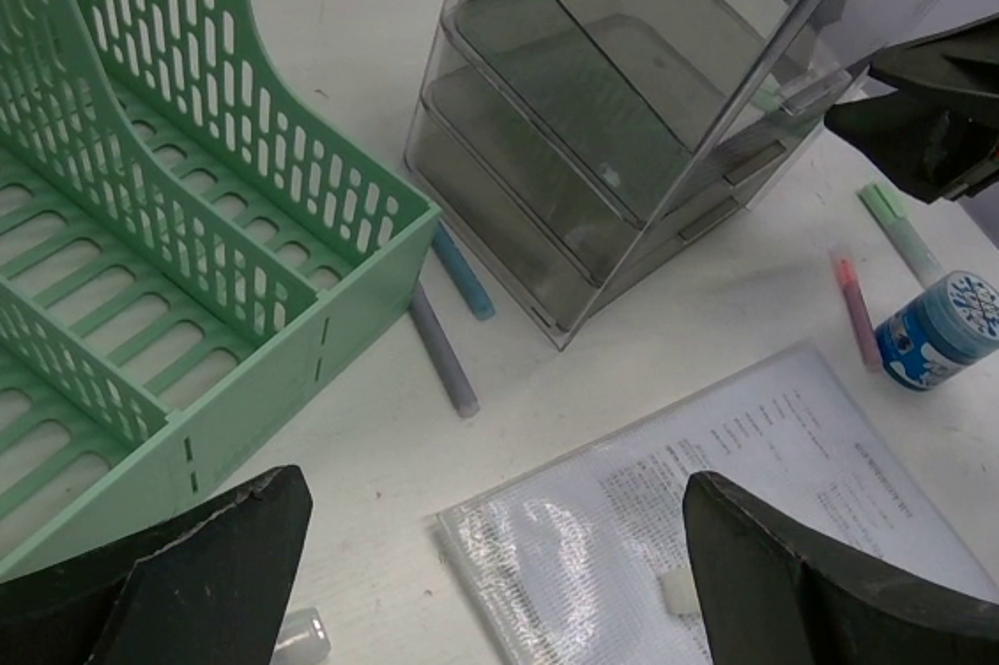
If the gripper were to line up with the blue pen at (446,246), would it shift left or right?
left
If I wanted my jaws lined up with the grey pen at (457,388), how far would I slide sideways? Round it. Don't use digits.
three centimetres left
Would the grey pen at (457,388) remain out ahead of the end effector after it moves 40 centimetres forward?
nope
